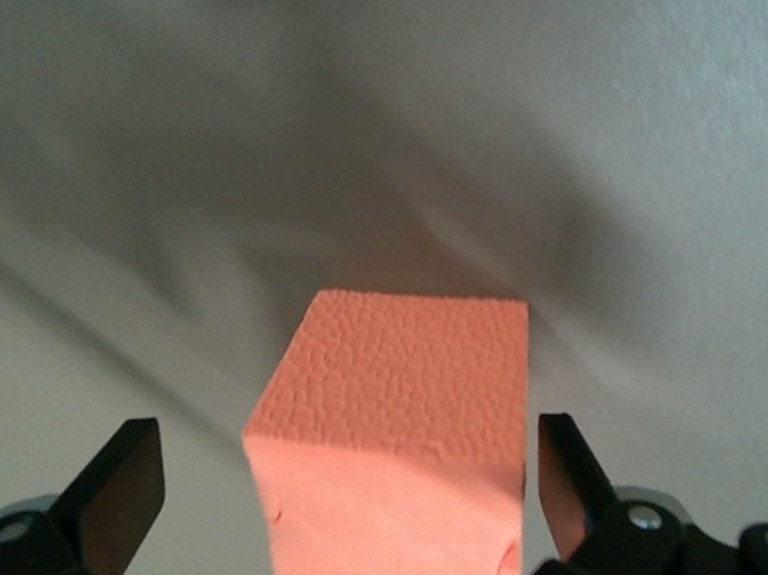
**how far left or right do the fingers have to go to be in line with the orange block at x=384, y=439
In millimetres, please.**
8 millimetres right

